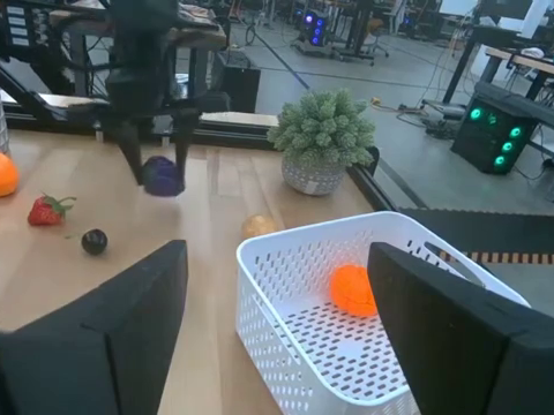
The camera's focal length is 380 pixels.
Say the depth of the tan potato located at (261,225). approx. 0.43 meters
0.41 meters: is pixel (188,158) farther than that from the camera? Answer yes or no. yes
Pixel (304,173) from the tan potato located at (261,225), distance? approx. 0.14 meters
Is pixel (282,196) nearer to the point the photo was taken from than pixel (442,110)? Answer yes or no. yes
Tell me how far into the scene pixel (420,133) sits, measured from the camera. approx. 3.73 meters
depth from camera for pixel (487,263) approx. 2.02 meters
